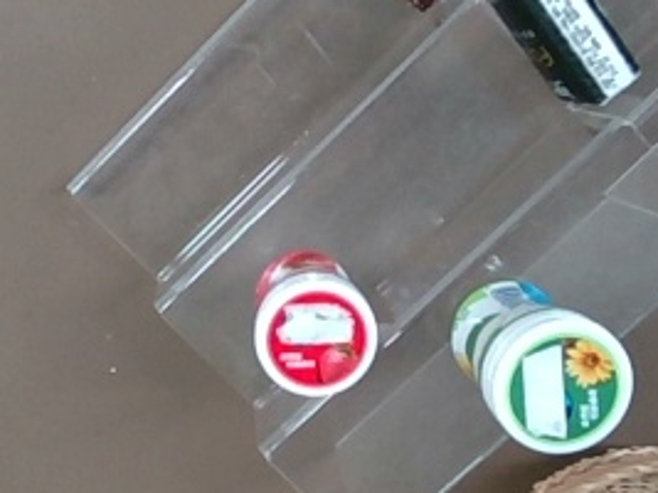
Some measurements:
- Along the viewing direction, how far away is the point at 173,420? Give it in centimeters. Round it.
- 60 centimeters
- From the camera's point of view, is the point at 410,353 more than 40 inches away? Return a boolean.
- false
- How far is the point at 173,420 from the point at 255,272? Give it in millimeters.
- 140 millimeters
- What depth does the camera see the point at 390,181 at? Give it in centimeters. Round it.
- 53 centimeters
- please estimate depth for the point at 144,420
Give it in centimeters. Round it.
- 60 centimeters
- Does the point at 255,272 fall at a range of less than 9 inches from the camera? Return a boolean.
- false
